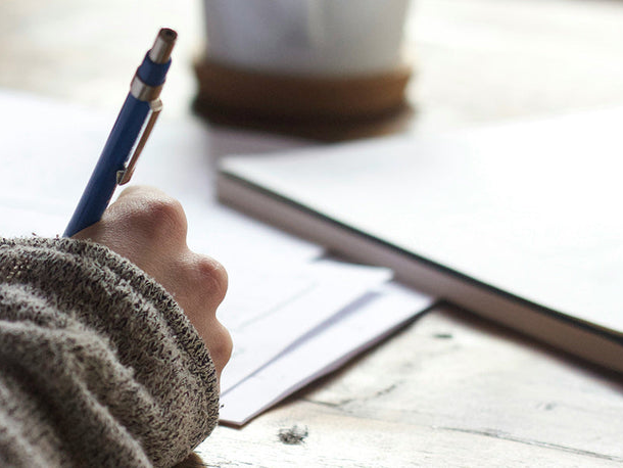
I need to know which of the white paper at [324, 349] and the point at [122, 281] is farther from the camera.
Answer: The white paper at [324, 349] is the more distant one.
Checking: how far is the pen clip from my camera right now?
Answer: Looks like 58.9 cm.
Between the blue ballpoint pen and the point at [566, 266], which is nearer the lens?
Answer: Closer: the blue ballpoint pen
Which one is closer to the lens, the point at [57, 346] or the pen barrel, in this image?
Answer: The point at [57, 346] is in front.
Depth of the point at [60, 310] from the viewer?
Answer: The point at [60, 310] sits about 52.6 cm away.
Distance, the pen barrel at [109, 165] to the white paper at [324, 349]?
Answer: Around 12.9 cm.
